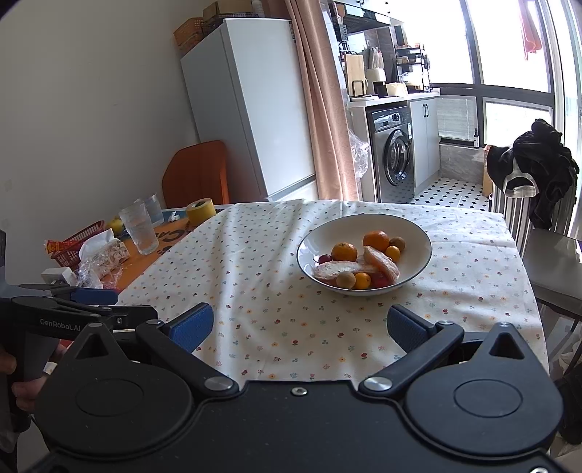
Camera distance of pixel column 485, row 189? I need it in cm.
201.5 centimetres
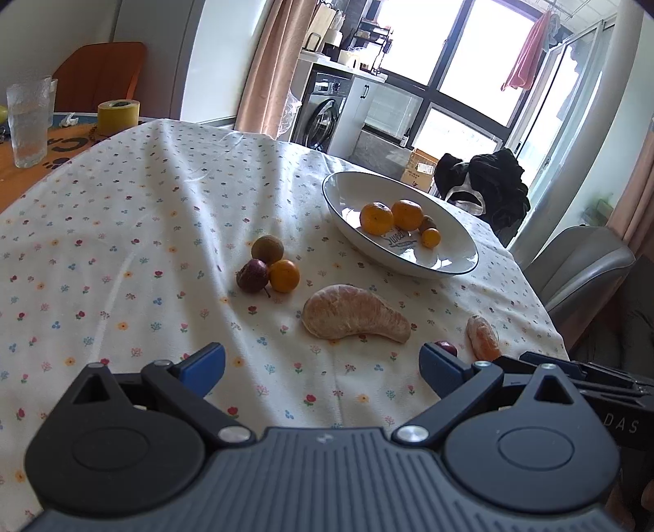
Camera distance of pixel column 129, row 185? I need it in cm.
29.2 centimetres
